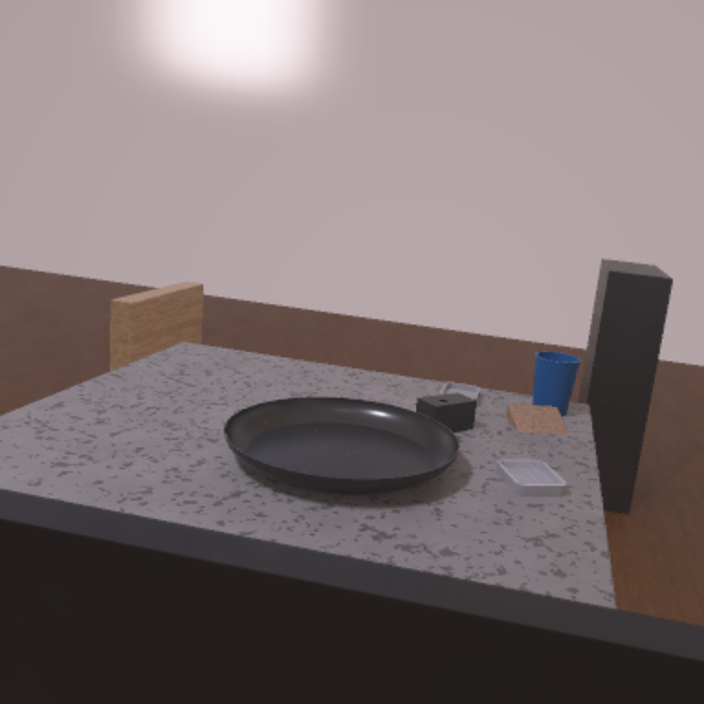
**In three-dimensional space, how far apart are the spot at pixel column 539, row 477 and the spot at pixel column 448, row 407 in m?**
0.160 m

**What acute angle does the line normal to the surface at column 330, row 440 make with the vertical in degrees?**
0 deg

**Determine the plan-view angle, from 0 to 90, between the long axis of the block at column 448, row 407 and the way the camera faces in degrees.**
54 deg

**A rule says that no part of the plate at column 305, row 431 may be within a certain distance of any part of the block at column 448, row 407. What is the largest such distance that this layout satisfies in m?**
0.022 m

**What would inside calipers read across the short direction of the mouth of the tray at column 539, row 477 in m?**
0.049 m

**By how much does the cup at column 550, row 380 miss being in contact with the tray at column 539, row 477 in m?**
0.216 m

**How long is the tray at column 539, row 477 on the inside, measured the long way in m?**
0.063 m

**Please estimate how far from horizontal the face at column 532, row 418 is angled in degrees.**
16 deg

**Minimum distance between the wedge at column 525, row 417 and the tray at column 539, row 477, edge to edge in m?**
0.128 m

